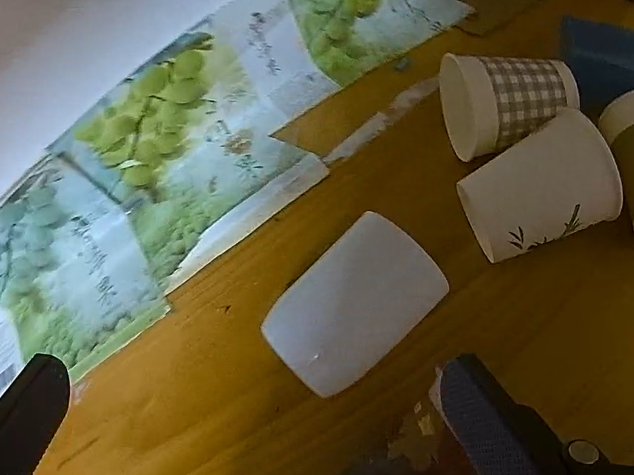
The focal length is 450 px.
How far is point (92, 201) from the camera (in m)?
0.350
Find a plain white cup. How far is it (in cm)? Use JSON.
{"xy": [373, 286], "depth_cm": 21.6}
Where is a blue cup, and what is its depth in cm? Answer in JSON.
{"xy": [611, 60], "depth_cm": 20.3}
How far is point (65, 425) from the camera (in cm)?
30.3
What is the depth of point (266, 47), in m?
0.334
